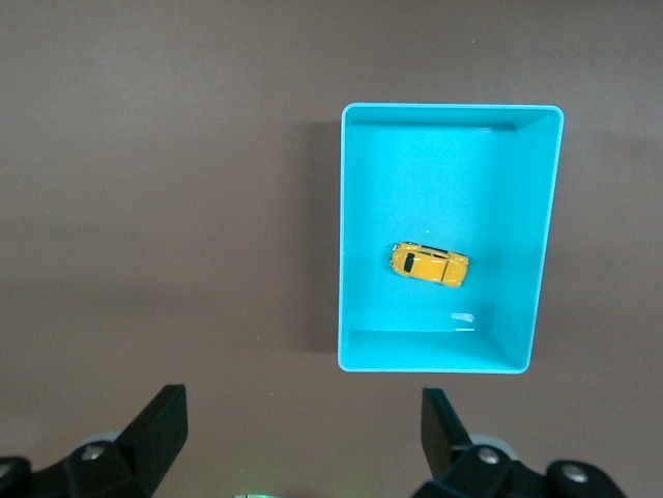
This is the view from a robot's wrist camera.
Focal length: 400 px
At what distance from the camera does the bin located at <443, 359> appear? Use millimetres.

509 mm

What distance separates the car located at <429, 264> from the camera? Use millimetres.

532 mm

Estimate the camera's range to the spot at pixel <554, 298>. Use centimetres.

57.2 cm

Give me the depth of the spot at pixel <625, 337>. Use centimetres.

58.5 cm

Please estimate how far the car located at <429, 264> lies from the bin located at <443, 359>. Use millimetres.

123 mm

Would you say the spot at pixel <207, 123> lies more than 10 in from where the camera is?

yes

